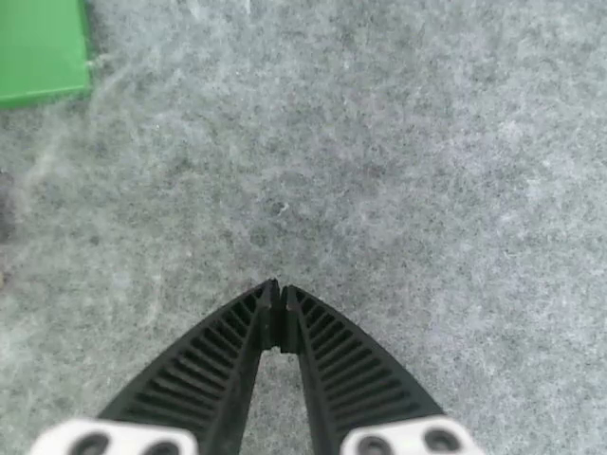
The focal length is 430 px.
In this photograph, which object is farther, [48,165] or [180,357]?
[48,165]

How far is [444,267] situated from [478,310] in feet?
0.062

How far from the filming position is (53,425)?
0.422 ft

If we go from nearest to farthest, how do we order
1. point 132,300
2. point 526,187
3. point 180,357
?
1. point 180,357
2. point 132,300
3. point 526,187

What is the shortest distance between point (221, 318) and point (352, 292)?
0.051m

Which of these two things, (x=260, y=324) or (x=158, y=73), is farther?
(x=158, y=73)

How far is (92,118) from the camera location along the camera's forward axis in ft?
0.446

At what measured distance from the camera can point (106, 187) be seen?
13.5 centimetres

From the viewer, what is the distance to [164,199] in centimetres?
13.7

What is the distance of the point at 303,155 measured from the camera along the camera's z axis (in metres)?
0.144

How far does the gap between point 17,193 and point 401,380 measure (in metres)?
0.125

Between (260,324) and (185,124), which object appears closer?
(260,324)

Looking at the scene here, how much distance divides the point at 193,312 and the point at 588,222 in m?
0.143

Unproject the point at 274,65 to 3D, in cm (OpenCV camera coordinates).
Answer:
(-1.3, -5.5, 14.5)

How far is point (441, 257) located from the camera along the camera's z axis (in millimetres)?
147

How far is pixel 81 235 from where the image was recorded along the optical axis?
0.437ft

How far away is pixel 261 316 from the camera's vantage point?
11.0 cm

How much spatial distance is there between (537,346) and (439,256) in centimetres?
4.7

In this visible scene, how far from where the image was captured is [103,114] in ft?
0.447

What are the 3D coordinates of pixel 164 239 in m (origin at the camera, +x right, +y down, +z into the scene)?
(-0.047, 0.004, 0.136)

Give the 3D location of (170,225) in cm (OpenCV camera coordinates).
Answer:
(-4.5, -0.1, 13.6)

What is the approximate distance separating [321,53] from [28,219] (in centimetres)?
10.8

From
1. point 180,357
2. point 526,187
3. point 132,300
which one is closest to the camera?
point 180,357
